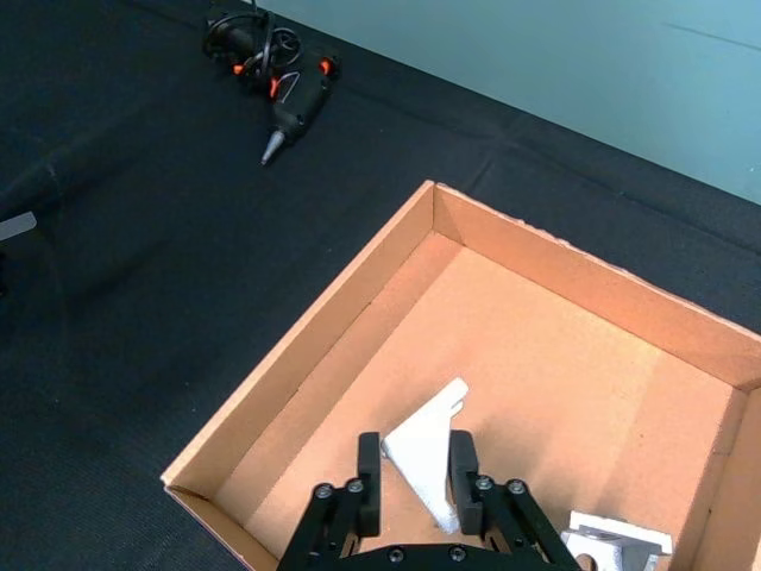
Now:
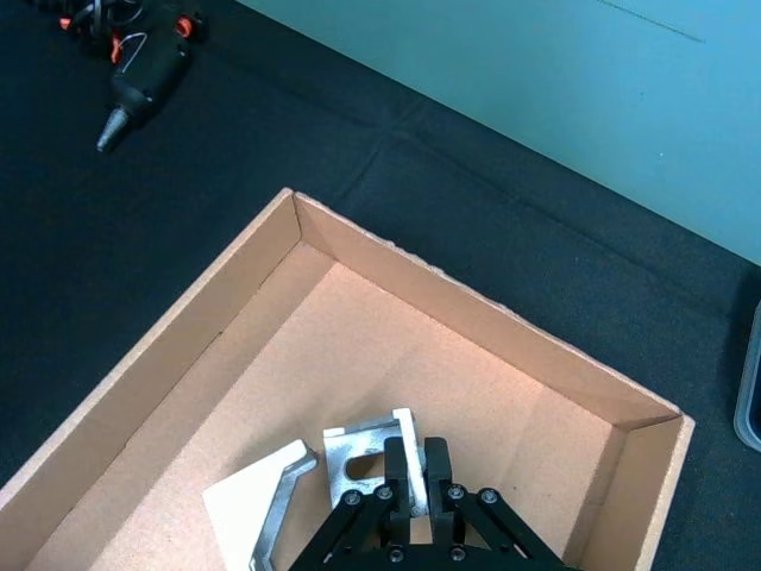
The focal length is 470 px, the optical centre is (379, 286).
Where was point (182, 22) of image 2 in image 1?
[323, 63]
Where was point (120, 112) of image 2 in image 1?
[279, 133]
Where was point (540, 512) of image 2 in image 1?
[668, 458]
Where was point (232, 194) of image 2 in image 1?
[370, 195]
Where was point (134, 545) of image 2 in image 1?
[312, 465]
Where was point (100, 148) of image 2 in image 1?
[264, 161]
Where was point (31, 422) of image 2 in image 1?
[223, 369]
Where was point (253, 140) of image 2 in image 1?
[384, 153]
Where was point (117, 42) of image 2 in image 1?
[274, 81]
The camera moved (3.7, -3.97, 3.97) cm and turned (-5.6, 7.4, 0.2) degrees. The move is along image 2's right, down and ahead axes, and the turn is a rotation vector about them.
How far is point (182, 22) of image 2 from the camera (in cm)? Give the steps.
Same point in image 1: (323, 63)
Lens distortion: small
With the camera's turn undone = (323, 63) rotated by (5.6, -7.4, -0.2) degrees = (254, -3)
Disparity in x = 254 - 182 = 72 px
Pixels from centre = 254 - 379 = -125 px
Depth = (focal length × move right - pixels from centre × move ahead) / disparity = (470 × 3.7 - (-125) × 3.97) / 72 = (1739 - (-496.25)) / 72 = 2235.25 / 72 = 31.0 cm
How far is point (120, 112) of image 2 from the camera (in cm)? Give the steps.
Same point in image 1: (279, 133)
Lens distortion: small
With the camera's turn undone = (279, 133) rotated by (5.6, -7.4, -0.2) degrees = (207, 74)
Disparity in x = 207 - 120 = 87 px
Pixels from centre = 207 - 379 = -172 px
Depth = (focal length × move right - pixels from centre × move ahead) / disparity = (470 × 3.7 - (-172) × 3.97) / 87 = (1739 - (-682.84)) / 87 = 2421.84 / 87 = 27.8 cm
